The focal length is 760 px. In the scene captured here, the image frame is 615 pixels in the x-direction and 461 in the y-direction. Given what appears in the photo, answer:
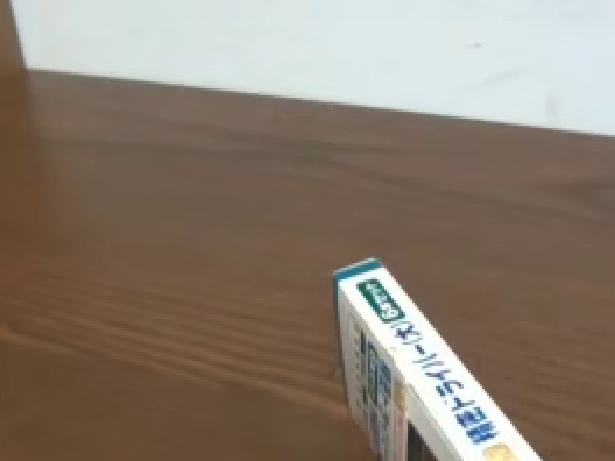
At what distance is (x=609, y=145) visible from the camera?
57.4 centimetres

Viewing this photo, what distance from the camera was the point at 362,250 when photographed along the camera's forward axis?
0.46 m

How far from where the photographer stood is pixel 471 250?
0.45 m

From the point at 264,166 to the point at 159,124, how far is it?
0.12 meters

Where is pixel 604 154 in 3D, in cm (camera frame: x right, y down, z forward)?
(22.2, -5.6, 56.2)

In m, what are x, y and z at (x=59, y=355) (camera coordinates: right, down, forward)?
(-0.125, 0.063, 0.382)

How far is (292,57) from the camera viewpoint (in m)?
0.65

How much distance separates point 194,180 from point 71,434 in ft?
0.81

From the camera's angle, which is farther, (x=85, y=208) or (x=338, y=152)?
(x=338, y=152)

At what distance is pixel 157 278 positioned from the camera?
1.443 feet

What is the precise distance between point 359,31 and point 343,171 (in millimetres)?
138

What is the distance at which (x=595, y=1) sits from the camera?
1.788 ft

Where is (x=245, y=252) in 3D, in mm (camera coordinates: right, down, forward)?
(-37, 14, 460)

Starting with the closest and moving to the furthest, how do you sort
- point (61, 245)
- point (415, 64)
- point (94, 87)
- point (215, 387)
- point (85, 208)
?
1. point (215, 387)
2. point (61, 245)
3. point (85, 208)
4. point (415, 64)
5. point (94, 87)

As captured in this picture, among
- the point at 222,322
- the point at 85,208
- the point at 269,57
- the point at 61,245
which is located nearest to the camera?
the point at 222,322

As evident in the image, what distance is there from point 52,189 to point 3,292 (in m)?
0.12

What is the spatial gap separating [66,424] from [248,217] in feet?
0.65

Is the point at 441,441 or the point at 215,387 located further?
the point at 215,387

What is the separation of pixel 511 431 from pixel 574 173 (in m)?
0.36

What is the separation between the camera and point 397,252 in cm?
45.5

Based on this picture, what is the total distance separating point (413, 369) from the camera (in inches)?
9.82

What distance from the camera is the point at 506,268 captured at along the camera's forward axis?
43.6 centimetres

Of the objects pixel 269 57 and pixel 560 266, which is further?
pixel 269 57
